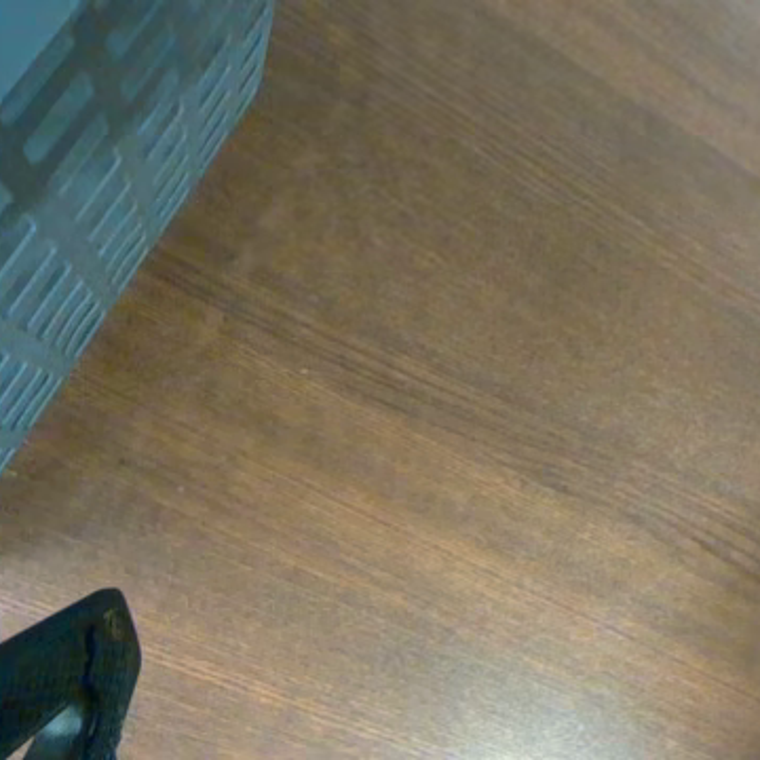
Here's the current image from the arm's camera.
Q: Given the wrist camera frame, should the end effector be moved up or down to point directly at the grey basket @ x=7, y=161?
A: Up, toward the grey basket @ x=7, y=161.
Q: Robot self-check: advance 20 centimetres in gripper direction; still short of the grey basket @ x=7, y=161? (yes/no)
A: No
Q: Horizontal alignment with the grey basket @ x=7, y=161 requires moving which way, left or right?
A: Pretty sure it's left.
